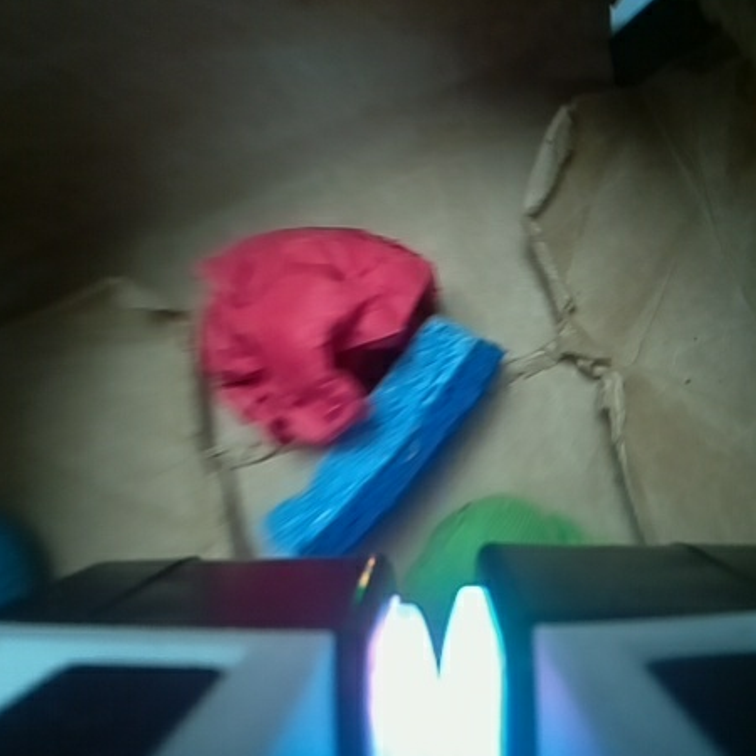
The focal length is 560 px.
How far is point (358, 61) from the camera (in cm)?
15.0
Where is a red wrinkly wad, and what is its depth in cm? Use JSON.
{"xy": [311, 308], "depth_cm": 11.5}
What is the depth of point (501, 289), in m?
0.157
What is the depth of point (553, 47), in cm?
15.6
